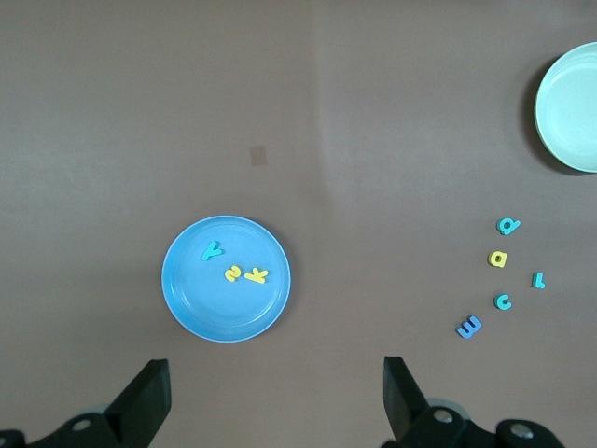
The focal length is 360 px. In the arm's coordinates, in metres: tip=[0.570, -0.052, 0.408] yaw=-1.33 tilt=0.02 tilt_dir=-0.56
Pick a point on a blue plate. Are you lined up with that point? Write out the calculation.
Blue plate: pixel (222, 305)
Spot straight below the gripper: (291, 247)
Error right in the image ~ -0.113 m
Error up in the image ~ -0.090 m
Image right, in the arm's axes = (cos(yaw), sin(yaw)) = (cos(-1.33), sin(-1.33)) = (0.238, -0.971)
Image up, in the arm's axes = (-sin(yaw), cos(yaw)) = (0.971, 0.238)
Move = error right * image right + error up * image up = -0.113 * (0.238, -0.971) + (-0.090) * (0.971, 0.238) = (-0.114, 0.088) m
Goal = tip + move = (0.570, -0.052) + (-0.114, 0.088) = (0.456, 0.036) m
Distance to move = sqrt((-0.114)**2 + 0.088**2) = 0.144 m
Lined up (within 0.02 m)? 0.144 >= 0.02, so no
